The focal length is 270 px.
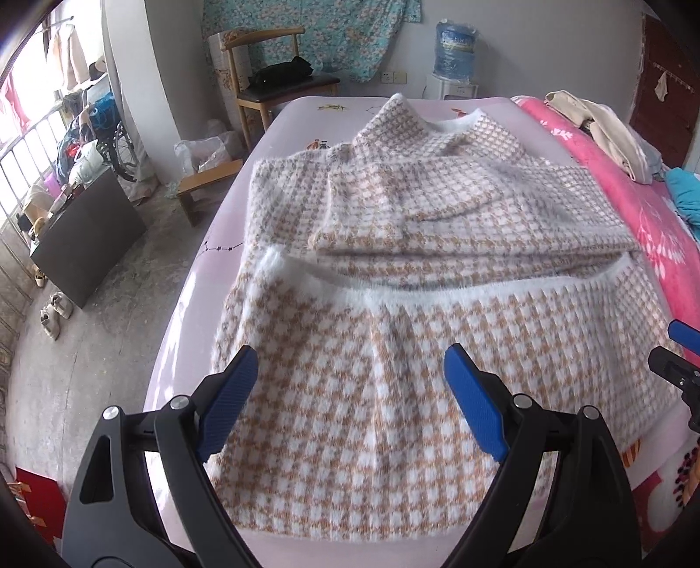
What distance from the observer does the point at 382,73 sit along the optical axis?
135.0cm

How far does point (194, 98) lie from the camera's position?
1.049 metres

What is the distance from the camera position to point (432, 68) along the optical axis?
1302 mm

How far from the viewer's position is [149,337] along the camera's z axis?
0.703 meters

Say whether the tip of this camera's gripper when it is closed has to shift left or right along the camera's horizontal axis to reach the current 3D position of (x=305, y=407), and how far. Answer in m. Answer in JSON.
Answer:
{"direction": "left", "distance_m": 0.027}

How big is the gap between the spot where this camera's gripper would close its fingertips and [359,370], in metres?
0.034

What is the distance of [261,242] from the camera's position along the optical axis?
0.679 ft

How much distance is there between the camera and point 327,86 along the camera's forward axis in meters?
0.946

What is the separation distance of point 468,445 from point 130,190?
6.219ft

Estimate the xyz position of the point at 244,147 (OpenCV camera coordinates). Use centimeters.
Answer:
(-62.2, -76.6, 133.9)

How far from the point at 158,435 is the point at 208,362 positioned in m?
0.144

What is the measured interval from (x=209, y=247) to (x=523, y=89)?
2236 millimetres

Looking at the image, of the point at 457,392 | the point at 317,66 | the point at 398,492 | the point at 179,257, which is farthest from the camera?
the point at 317,66

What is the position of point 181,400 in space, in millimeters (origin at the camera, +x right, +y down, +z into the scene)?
(-54, 39, 67)

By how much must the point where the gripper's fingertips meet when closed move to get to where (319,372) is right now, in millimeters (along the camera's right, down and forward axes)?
(-20, 22, 27)

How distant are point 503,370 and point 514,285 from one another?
0.062 metres

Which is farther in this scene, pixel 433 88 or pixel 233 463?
pixel 433 88

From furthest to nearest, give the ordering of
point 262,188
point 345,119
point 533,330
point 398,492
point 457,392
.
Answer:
1. point 345,119
2. point 262,188
3. point 533,330
4. point 398,492
5. point 457,392

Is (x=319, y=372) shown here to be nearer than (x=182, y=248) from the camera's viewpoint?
Yes

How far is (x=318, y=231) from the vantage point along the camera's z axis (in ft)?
0.667

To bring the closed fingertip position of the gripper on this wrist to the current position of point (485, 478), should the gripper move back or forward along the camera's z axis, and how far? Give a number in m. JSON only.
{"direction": "back", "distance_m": 0.028}

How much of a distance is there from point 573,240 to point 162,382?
0.371 meters

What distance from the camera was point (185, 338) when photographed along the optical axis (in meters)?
0.194

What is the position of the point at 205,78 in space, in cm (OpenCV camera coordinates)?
(-85.7, -118.3, 107.3)

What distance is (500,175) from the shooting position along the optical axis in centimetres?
22.0

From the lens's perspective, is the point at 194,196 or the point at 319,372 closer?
the point at 319,372

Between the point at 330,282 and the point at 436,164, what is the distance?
172mm
